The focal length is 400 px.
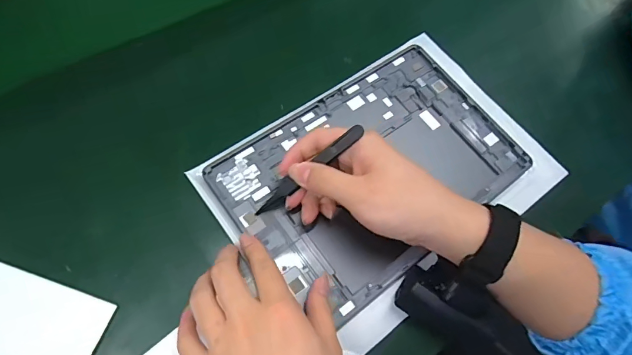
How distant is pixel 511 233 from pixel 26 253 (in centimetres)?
35.4

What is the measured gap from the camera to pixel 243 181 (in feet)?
1.115

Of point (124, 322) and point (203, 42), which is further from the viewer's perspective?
point (203, 42)

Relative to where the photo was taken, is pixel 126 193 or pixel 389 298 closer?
pixel 389 298

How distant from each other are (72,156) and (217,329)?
0.220 m

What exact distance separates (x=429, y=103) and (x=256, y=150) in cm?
17.6

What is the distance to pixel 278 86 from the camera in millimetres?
432

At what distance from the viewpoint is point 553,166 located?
14.79 inches

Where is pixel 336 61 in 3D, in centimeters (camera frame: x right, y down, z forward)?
(2.3, -12.9, 44.1)

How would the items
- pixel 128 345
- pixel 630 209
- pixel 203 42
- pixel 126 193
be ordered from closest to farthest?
pixel 128 345, pixel 126 193, pixel 203 42, pixel 630 209

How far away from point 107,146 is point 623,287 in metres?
0.428

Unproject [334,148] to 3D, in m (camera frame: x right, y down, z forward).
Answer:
(0.014, -0.021, 0.291)

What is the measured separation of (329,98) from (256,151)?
0.088m

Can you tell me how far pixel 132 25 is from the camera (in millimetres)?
615

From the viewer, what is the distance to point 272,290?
25.8cm

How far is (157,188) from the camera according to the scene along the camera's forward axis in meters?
0.356

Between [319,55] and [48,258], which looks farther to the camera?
[319,55]

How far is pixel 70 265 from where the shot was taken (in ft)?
0.995

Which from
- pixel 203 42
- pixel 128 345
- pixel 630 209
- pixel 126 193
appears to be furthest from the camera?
pixel 630 209

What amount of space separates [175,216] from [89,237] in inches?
2.63

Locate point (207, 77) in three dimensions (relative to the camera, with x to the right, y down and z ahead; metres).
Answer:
(-0.114, -0.106, 0.419)

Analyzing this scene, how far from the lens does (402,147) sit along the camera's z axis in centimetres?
37.2

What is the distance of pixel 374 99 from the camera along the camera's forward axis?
38.9cm
